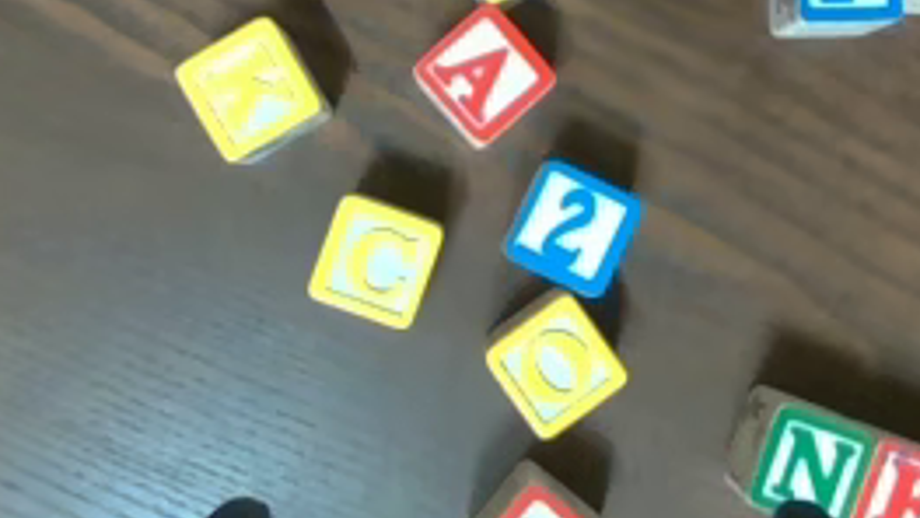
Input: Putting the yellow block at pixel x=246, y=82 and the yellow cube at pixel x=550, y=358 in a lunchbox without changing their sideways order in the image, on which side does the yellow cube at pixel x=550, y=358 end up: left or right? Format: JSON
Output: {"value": "right"}
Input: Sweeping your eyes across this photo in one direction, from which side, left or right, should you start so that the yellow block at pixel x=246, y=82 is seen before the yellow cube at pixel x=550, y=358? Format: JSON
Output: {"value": "left"}
